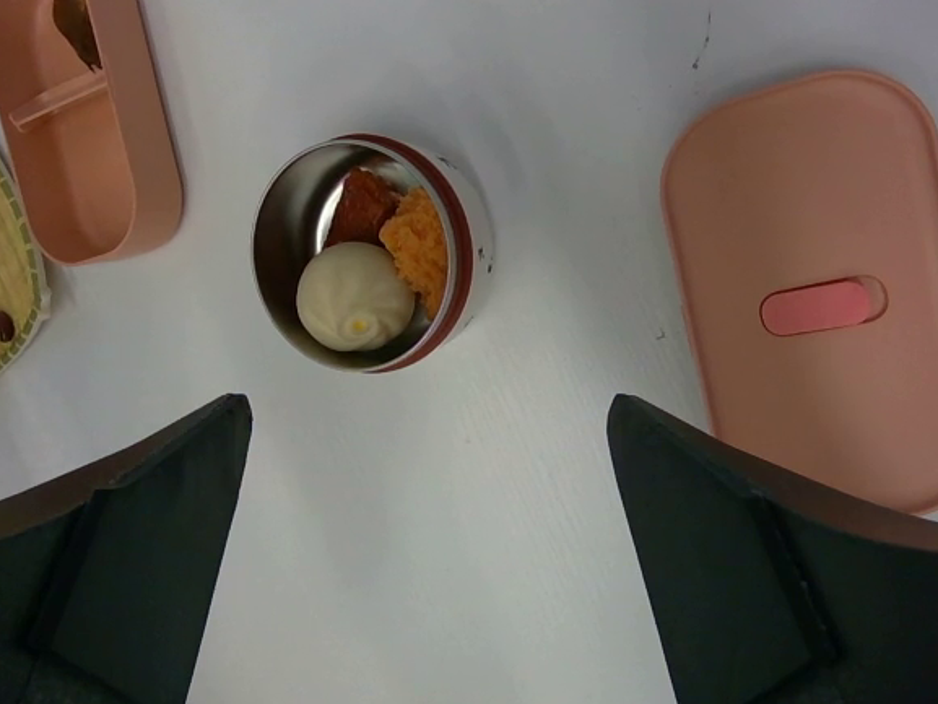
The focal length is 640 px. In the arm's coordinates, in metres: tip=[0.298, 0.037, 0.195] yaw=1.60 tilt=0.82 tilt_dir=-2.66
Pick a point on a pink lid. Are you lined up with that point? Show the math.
Pink lid: at (805, 189)
Where the gripper would land if lowered vertically: (587, 313)
Error right in the picture ≈ 0.090 m
Error up in the picture ≈ 0.057 m
Picture right, in the arm's axes = (cos(yaw), sin(yaw)) = (cos(1.60), sin(1.60)) = (-0.029, 1.000)
Picture up, in the arm's axes = (-sin(yaw), cos(yaw)) = (-1.000, -0.029)
Move = error right * picture right + error up * picture up = 0.090 * (-0.029, 1.000) + 0.057 * (-1.000, -0.029) = (-0.060, 0.088) m
Goal = tip + move = (0.298, 0.037) + (-0.060, 0.088) = (0.238, 0.125) m
Distance to move = sqrt((-0.060)^2 + 0.088^2) = 0.107 m
Lined up (within 0.02 m)? 0.107 >= 0.02, so no
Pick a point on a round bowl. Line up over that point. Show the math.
Round bowl: at (295, 213)
Where the gripper would land if lowered vertically: (587, 313)
Error right in the picture ≈ -0.143 m
Error up in the picture ≈ 0.050 m
Picture right, in the arm's axes = (cos(yaw), sin(yaw)) = (cos(1.60), sin(1.60)) = (-0.029, 1.000)
Picture up, in the arm's axes = (-sin(yaw), cos(yaw)) = (-1.000, -0.029)
Move = error right * picture right + error up * picture up = -0.143 * (-0.029, 1.000) + 0.050 * (-1.000, -0.029) = (-0.046, -0.144) m
Goal = tip + move = (0.298, 0.037) + (-0.046, -0.144) = (0.252, -0.107) m
Distance to move = sqrt((-0.046)^2 + (-0.144)^2) = 0.151 m
Lined up before the move (within 0.02 m)? 0.151 >= 0.02, so no
